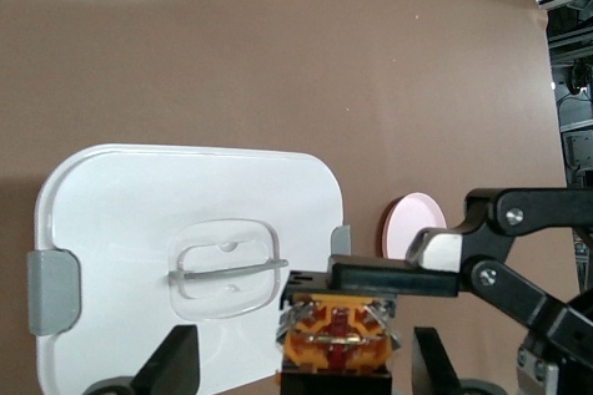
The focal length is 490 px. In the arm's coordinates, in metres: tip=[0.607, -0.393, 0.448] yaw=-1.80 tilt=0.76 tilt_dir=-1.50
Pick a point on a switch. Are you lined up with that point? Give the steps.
Switch: pixel (338, 342)
Where the gripper would land if it went straight down: (304, 362)
Error right in the image ≈ 0.004 m
Error up in the image ≈ 0.007 m
Image right, in the arm's axes = (cos(yaw), sin(yaw)) = (cos(-1.80), sin(-1.80)) = (-0.227, -0.974)
Image up, in the arm's axes = (-sin(yaw), cos(yaw)) = (0.974, -0.227)
Move = error right × image right + error up × image up = 0.004 × (-0.227, -0.974) + 0.007 × (0.974, -0.227) = (0.006, -0.005) m
Goal = tip + move = (0.607, -0.393) + (0.006, -0.005) = (0.613, -0.398) m
Length of the move = √(0.006² + (-0.005)²) = 0.008 m
Lined up (within 0.02 m)? 0.008 < 0.02, so yes
